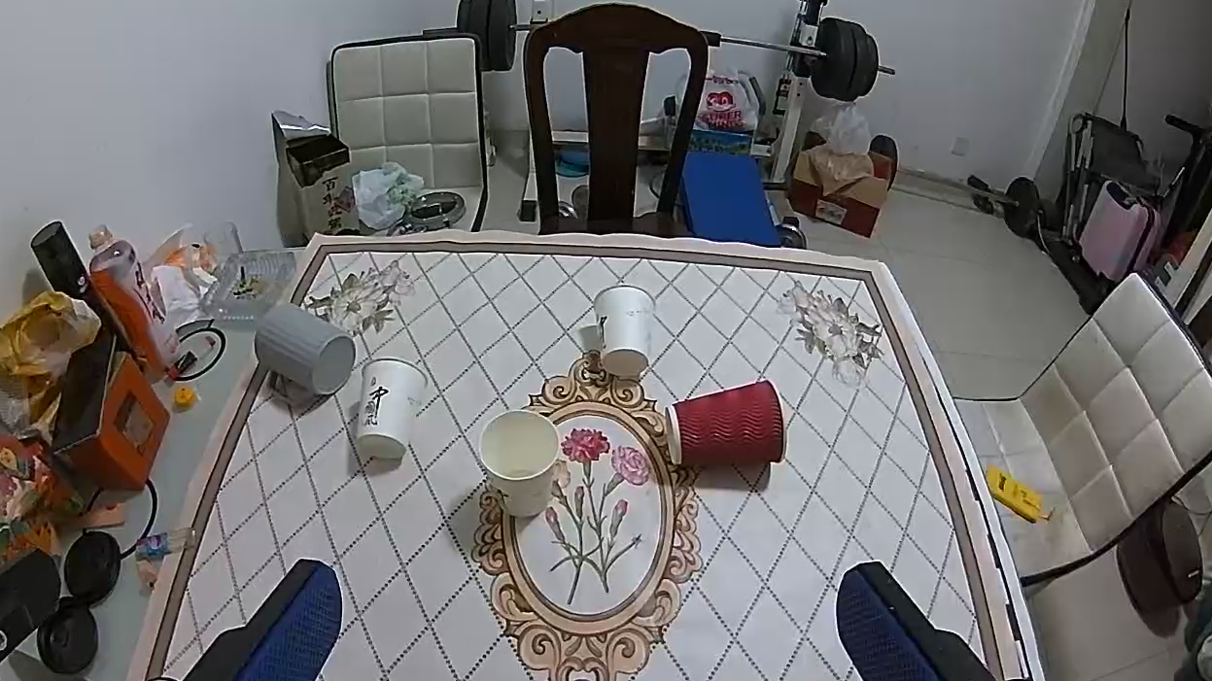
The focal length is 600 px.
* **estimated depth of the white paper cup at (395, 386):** 0.600 m
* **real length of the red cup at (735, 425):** 0.116 m
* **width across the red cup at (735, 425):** 0.073 m
